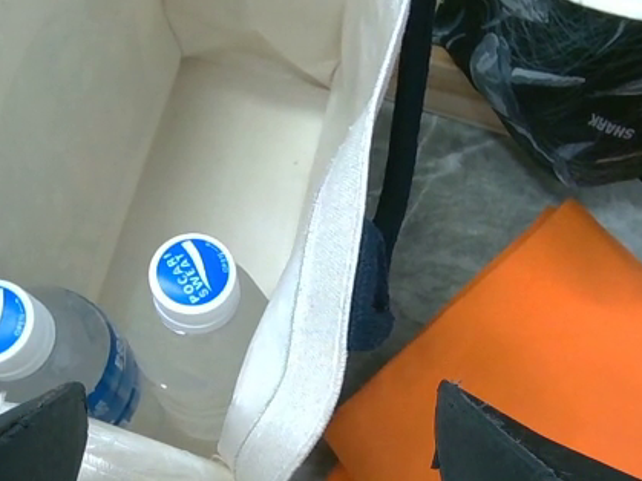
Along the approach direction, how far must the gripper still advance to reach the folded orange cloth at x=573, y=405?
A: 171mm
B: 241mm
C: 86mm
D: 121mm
D
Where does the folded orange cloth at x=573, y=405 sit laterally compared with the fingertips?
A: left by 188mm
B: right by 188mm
B
